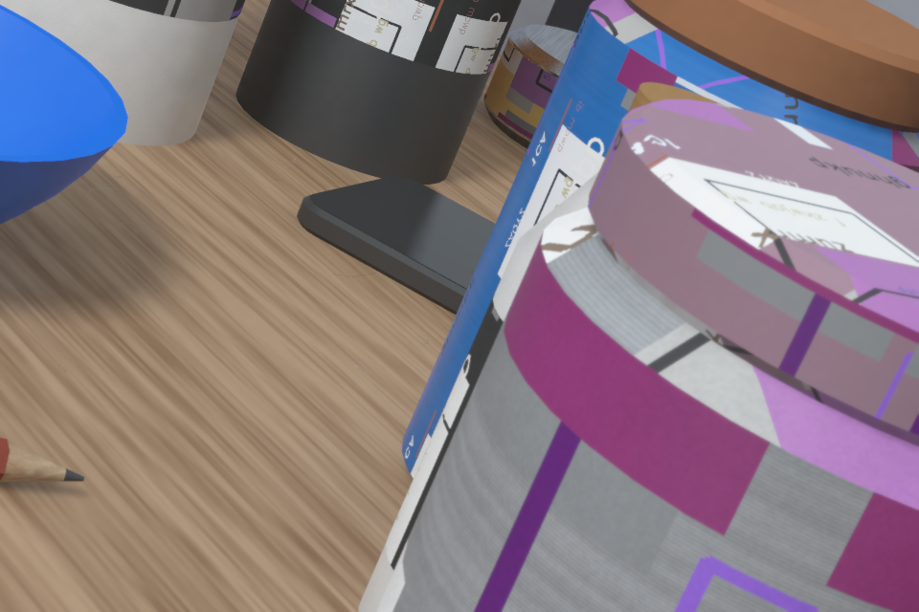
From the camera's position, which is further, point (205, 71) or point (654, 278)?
point (205, 71)

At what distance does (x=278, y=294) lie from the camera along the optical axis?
55.7 centimetres

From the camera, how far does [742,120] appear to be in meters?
0.29

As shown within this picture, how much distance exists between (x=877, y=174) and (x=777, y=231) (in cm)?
5.8

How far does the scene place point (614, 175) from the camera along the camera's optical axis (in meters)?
0.27

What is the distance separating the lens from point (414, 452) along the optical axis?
1.548ft

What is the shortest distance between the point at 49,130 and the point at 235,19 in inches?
5.00

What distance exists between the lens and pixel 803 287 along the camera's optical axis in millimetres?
241

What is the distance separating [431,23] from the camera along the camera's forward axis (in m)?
0.67

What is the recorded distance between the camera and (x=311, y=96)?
67.9cm

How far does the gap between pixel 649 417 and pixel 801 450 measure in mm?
18

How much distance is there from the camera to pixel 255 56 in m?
0.70

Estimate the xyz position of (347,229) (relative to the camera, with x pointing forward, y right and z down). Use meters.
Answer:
(0.605, -0.032, -0.022)

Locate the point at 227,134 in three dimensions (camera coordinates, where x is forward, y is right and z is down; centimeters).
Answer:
(66.6, -7.2, -5.3)

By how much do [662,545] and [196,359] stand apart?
0.866 feet

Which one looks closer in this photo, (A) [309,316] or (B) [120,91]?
(A) [309,316]

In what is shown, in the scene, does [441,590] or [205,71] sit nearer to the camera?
[441,590]

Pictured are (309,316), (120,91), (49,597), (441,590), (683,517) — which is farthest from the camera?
(120,91)

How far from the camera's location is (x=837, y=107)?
42.0cm

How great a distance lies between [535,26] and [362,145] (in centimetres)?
16.7

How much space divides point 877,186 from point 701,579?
0.07 m

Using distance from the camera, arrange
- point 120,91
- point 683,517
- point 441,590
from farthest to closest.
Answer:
point 120,91 > point 441,590 > point 683,517

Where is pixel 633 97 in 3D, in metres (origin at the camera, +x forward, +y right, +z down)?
(0.427, 0.035, -0.042)
